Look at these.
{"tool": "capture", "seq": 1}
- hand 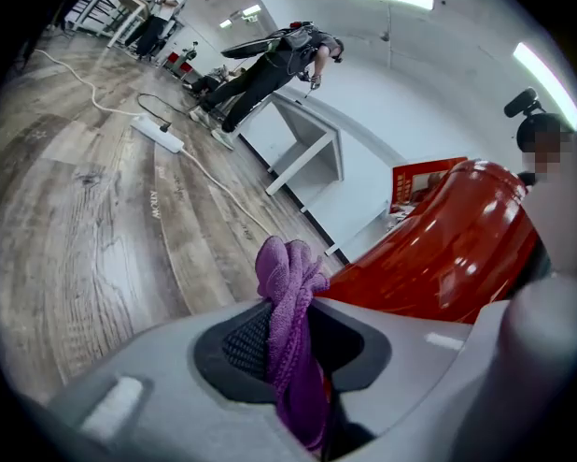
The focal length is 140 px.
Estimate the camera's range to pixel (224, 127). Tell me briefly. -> Estimated at 98.3 cm.
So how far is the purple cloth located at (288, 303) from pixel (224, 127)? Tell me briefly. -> Straight line: 140.4 cm.
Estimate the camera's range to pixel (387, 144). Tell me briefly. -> 143.4 cm or so.
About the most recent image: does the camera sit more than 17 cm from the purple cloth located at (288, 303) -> No
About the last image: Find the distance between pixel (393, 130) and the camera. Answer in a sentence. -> It's 138.7 cm away.
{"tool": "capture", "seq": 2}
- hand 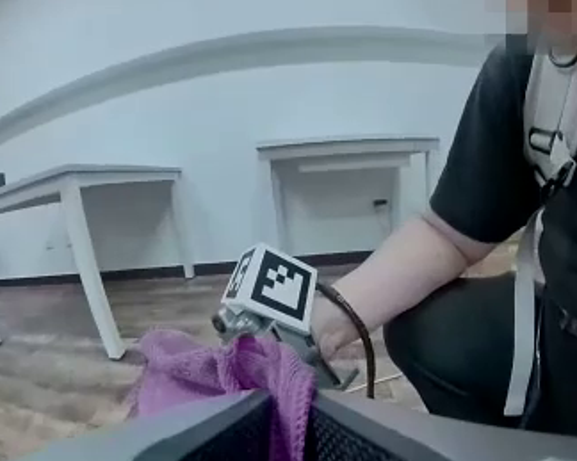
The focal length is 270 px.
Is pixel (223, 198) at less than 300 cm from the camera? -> Yes
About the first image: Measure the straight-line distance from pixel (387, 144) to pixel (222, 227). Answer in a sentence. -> The distance is about 212.2 cm.
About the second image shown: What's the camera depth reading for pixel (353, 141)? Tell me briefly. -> 110.2 cm.
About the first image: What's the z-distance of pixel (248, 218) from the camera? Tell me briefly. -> 55.8 cm or so.
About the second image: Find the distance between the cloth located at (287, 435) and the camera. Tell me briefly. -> Roughly 8.4 cm from the viewpoint.
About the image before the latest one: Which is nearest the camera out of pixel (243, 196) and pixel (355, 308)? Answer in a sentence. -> I'd say pixel (355, 308).
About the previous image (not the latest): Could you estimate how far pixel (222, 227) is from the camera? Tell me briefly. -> Looks like 38.7 cm.
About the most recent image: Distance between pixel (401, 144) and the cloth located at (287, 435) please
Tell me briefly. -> Just about 121.6 cm.
